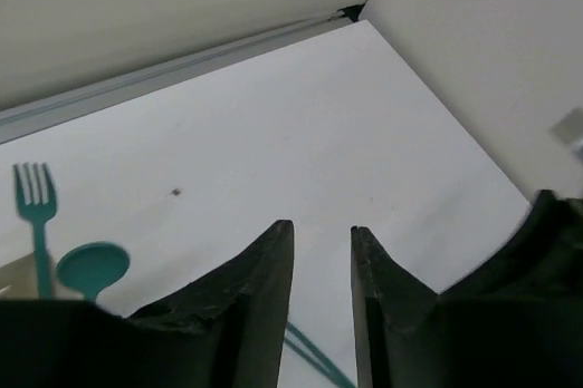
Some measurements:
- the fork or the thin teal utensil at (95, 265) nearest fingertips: The thin teal utensil.
